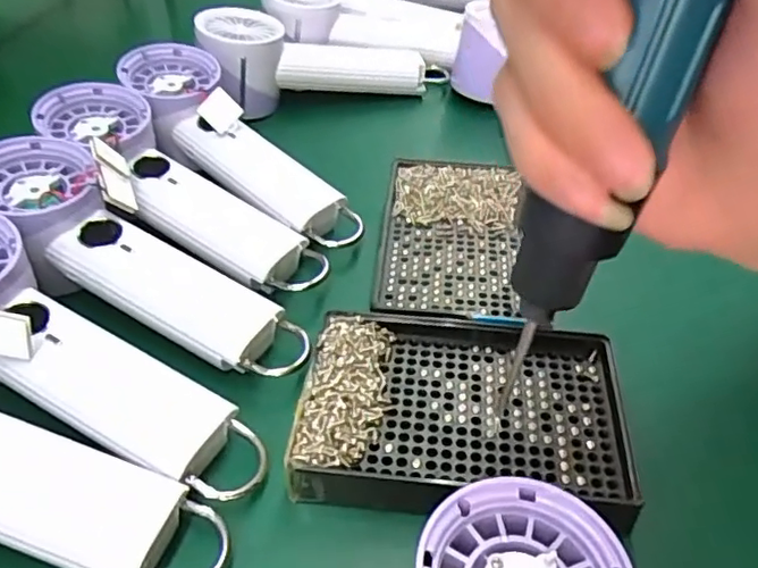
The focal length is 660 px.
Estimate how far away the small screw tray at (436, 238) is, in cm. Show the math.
Edges: (444, 161), (444, 315)
True size ~ 8.7 cm
Apparent size = 315 - 161 = 154 px
Distance = focal length * true size / apparent size = 660 * 8.7 / 154 = 37.3 cm
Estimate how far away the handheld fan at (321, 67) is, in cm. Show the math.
Edges: (194, 16), (449, 80)
True size ~ 20.2 cm
Apparent size = sqrt((449 - 194)**2 + (80 - 16)**2) = 263 px
Distance = focal length * true size / apparent size = 660 * 20.2 / 263 = 50.7 cm
